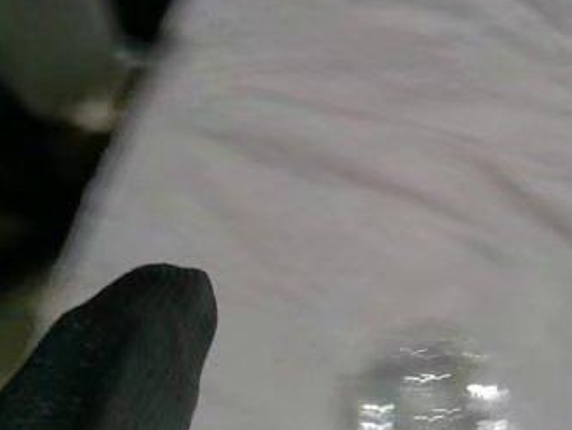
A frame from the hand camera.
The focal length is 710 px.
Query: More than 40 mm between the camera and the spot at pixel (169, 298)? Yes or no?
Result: yes
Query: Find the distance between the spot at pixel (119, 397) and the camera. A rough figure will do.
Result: 7 cm
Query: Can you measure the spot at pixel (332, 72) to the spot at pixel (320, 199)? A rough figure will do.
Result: 9 cm
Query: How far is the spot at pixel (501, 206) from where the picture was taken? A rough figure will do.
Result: 33 cm
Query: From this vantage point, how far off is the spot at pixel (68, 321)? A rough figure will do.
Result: 8 cm
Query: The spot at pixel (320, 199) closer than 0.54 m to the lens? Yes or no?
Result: yes
